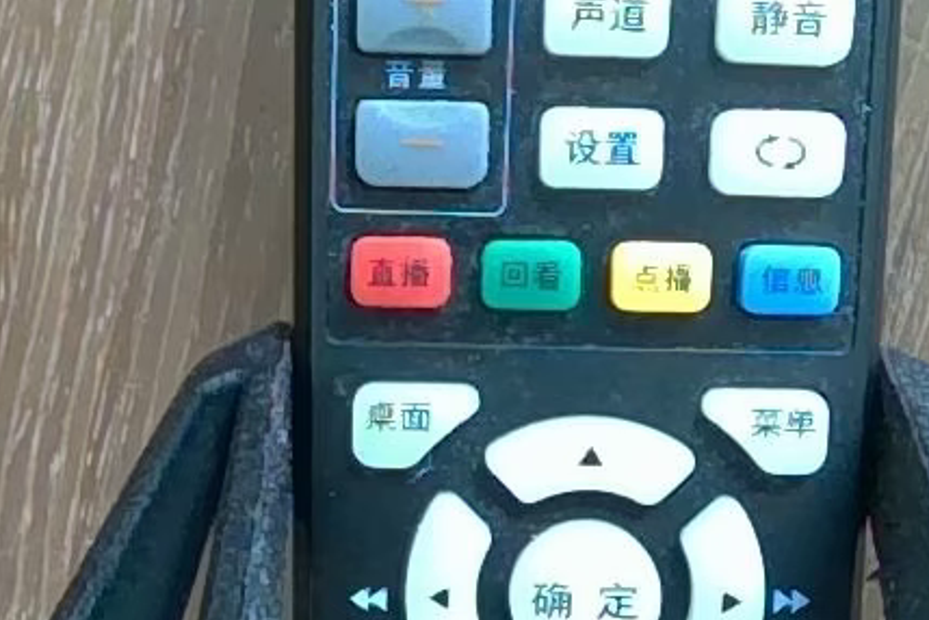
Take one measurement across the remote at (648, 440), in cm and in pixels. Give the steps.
Real span ≈ 4.5 cm
Edges: (301, 429), (857, 447)
Apparent span = √((857 − 301)² + (447 − 429)²) = 556 px
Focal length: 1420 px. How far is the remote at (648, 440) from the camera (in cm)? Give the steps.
Depth = focal length × real span / apparent span = 1420 × 4.5 / 556 = 11.5 cm
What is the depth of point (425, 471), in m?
0.12
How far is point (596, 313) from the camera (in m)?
0.11
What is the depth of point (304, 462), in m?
0.12
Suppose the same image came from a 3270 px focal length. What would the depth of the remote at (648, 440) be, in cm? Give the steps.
Depth = focal length × real span / apparent span = 3270 × 4.5 / 556 = 26.5 cm
